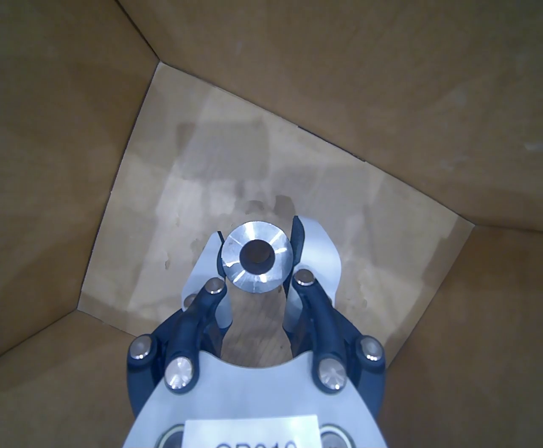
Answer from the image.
Q: Planning a pinch grasp: is the short metal cylinder narrower than the 0.8 inches finger gap?
A: No
Q: What's the camera's distance to the short metal cylinder?
A: 4.0 inches
Q: The open cardboard box — depth?
A: 3.7 inches
Q: Between the open cardboard box at (296, 64) and the short metal cylinder at (256, 257), what's the distance?
A: 3.8 inches
